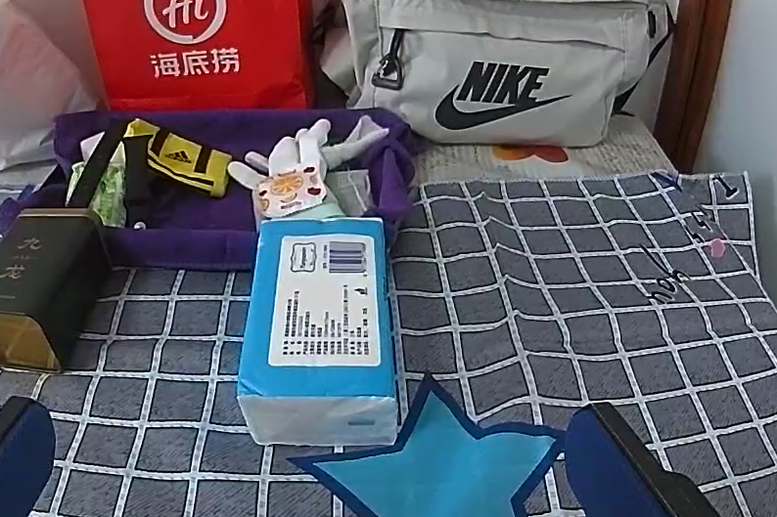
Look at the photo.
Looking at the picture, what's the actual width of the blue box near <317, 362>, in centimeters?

8.7 centimeters

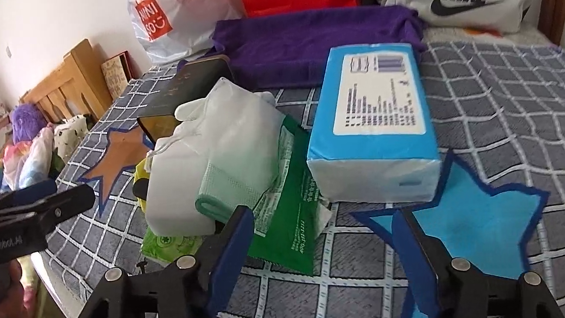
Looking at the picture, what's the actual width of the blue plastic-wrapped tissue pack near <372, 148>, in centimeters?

8.5 centimeters

